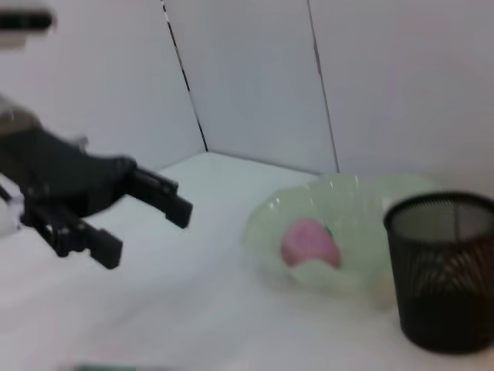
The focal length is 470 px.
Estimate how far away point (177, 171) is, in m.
0.952
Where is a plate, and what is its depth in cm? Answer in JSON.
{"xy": [262, 224], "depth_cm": 52.7}
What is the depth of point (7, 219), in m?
0.855
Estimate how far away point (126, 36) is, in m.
0.897
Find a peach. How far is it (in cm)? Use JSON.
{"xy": [309, 242], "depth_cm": 47.6}
